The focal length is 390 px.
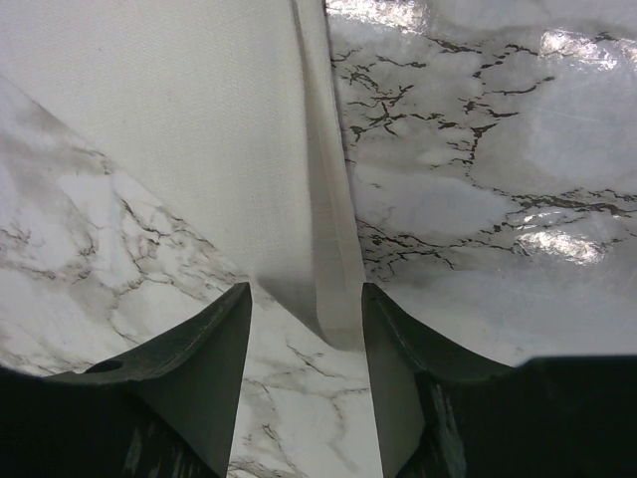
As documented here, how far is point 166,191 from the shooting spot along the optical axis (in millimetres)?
184

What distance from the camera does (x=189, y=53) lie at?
151mm

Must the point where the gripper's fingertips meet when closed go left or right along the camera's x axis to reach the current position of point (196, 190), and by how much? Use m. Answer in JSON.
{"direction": "left", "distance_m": 0.051}

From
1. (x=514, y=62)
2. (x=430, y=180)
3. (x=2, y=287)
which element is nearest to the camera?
(x=514, y=62)

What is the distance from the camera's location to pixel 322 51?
0.437 feet

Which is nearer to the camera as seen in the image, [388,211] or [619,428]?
[619,428]

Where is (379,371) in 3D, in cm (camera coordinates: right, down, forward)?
(1.6, 3.5, 10.6)

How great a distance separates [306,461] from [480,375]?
0.677ft

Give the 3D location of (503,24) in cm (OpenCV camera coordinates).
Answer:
(5.4, -6.4, 11.4)

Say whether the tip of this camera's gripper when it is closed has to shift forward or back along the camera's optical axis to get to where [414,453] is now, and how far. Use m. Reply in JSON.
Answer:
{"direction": "back", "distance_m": 0.081}

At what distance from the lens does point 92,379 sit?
61mm

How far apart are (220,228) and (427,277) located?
95 mm

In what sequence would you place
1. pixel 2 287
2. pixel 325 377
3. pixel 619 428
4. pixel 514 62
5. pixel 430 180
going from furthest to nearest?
pixel 2 287 > pixel 325 377 > pixel 430 180 > pixel 514 62 > pixel 619 428

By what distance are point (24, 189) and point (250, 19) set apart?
0.585ft

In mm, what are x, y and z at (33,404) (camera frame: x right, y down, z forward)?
(-31, 18, 42)

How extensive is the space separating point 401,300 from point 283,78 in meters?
0.100

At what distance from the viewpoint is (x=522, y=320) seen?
15.0cm

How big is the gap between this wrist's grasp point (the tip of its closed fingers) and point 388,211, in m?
0.045

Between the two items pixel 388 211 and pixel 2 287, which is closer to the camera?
pixel 388 211

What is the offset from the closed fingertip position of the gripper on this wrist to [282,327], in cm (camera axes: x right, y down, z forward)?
(-1.4, 2.3, 4.7)

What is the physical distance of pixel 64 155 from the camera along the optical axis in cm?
20.1

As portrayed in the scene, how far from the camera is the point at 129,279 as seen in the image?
22.3 centimetres

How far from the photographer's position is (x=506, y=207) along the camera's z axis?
0.135m

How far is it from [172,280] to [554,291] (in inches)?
7.06

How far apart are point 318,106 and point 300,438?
0.187 m

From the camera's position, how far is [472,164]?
0.438ft

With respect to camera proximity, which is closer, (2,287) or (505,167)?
(505,167)
